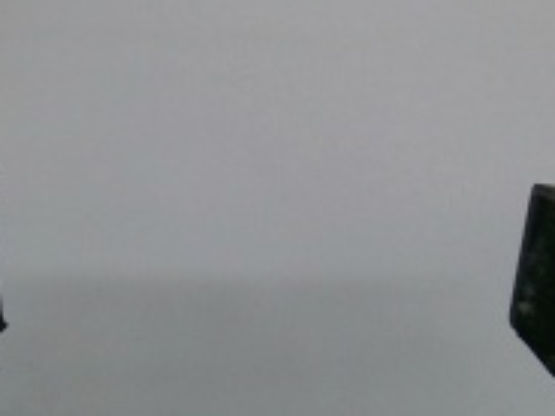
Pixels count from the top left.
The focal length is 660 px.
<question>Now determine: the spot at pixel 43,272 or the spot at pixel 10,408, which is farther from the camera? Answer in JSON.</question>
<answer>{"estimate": "spot at pixel 43,272"}</answer>
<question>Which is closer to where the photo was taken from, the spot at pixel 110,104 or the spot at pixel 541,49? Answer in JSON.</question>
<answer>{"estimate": "spot at pixel 110,104"}</answer>
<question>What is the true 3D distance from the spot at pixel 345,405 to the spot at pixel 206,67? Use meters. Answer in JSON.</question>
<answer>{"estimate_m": 0.138}</answer>
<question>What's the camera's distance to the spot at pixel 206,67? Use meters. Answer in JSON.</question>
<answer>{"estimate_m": 0.238}</answer>
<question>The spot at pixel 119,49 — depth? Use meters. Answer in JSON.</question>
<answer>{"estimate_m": 0.239}</answer>
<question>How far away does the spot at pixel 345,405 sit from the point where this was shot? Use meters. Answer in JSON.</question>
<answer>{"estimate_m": 0.147}</answer>
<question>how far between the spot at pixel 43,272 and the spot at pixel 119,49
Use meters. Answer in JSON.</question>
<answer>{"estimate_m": 0.110}</answer>
